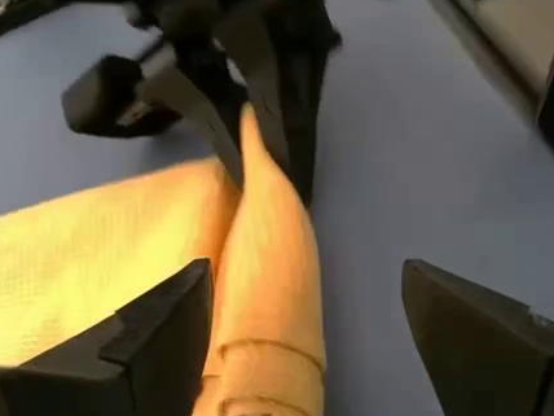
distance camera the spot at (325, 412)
5.5 in
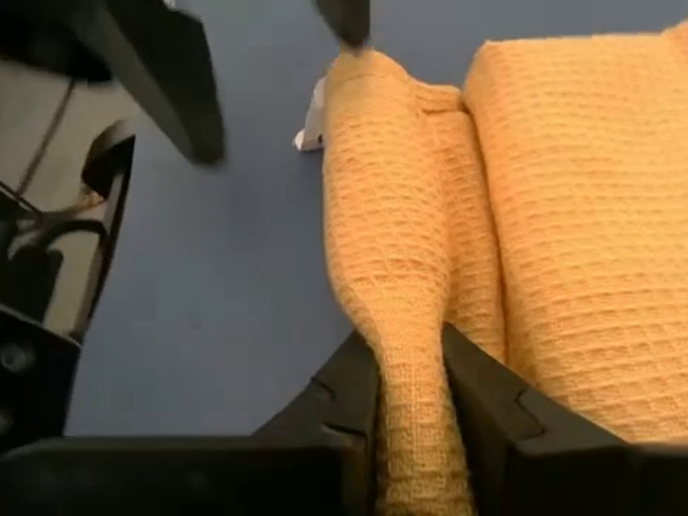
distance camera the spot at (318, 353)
5.0 in
